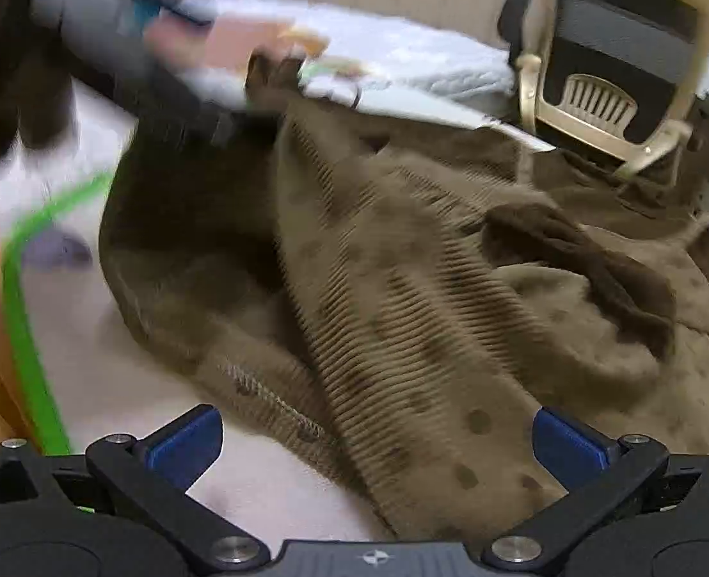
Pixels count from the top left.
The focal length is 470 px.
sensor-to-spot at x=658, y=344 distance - 23.3 cm.
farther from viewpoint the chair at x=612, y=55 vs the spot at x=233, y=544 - The chair at x=612, y=55.
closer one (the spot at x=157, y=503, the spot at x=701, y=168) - The spot at x=157, y=503.
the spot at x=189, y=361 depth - 20.8 cm.
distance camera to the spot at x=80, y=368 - 20.3 cm.
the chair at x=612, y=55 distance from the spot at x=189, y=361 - 125.7 cm.
